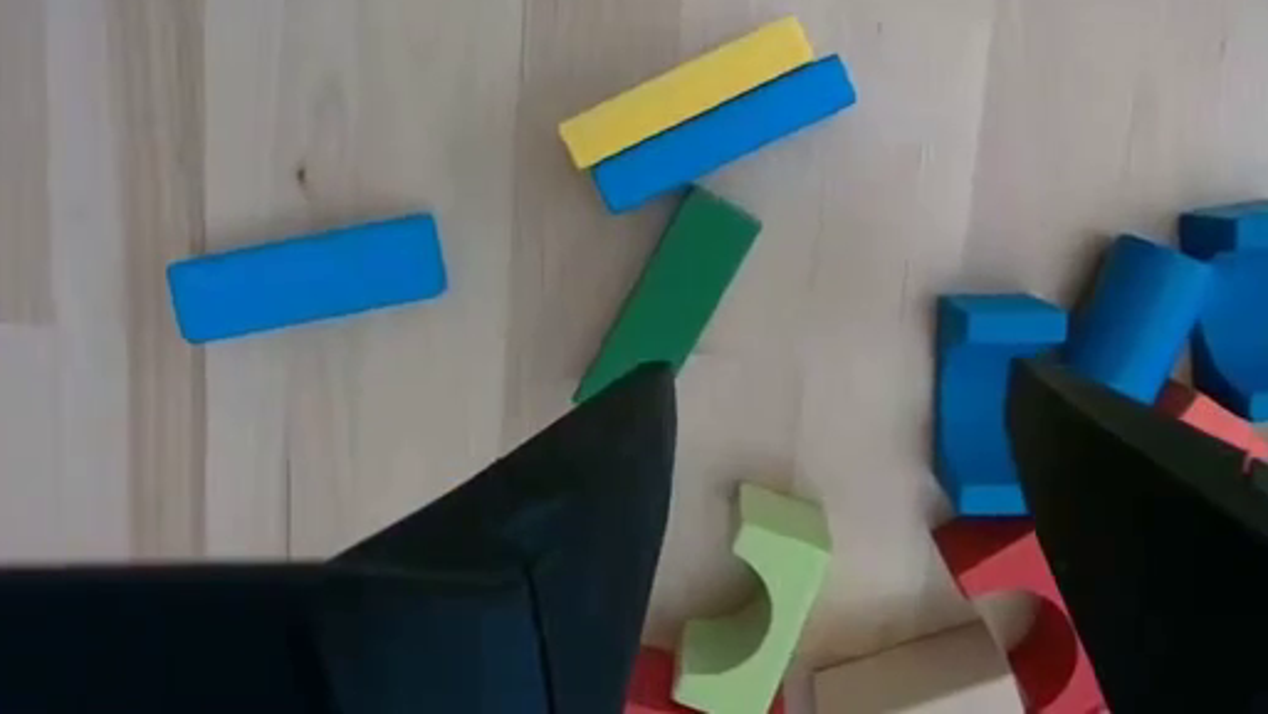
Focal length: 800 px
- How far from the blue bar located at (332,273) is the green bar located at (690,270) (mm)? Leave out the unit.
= 104
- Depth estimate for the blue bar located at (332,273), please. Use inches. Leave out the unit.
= 9.1
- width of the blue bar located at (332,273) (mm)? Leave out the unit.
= 24
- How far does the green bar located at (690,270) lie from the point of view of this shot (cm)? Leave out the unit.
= 23.4
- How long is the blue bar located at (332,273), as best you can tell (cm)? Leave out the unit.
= 7.8
